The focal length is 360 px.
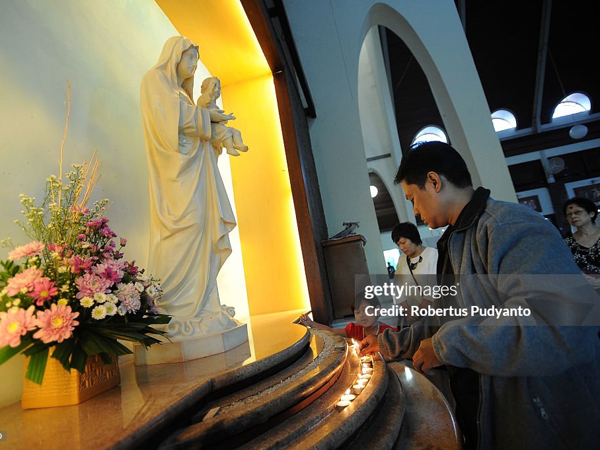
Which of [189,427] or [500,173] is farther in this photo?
[500,173]

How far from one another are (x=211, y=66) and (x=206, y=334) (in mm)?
4196

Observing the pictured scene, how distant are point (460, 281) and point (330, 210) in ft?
17.5

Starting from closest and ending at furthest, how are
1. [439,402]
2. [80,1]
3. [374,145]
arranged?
[439,402], [80,1], [374,145]

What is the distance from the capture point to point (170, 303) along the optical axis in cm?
220

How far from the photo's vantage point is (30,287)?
1.28 m

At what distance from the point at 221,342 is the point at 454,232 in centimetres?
149

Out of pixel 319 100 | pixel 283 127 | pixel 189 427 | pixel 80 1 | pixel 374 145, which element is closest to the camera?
pixel 189 427

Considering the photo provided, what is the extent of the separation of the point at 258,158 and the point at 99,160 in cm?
271

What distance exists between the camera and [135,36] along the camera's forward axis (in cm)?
359

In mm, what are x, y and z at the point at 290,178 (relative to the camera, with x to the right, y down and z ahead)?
(-128, -600, 4635)

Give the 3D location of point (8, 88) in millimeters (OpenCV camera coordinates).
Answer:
(-1661, -774, 1979)

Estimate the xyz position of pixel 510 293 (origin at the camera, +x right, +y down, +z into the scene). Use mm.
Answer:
(553, 181, 958)

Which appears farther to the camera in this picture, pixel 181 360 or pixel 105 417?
pixel 181 360

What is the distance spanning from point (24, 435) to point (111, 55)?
3.05m

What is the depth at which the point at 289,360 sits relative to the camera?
73.2 inches

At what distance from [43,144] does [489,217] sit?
96.7 inches

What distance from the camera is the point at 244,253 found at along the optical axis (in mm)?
5020

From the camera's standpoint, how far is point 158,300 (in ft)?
7.01

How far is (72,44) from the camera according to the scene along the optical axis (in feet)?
8.63

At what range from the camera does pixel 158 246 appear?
232 centimetres

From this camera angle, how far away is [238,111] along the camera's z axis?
5.38 meters

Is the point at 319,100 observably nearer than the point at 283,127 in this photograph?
No
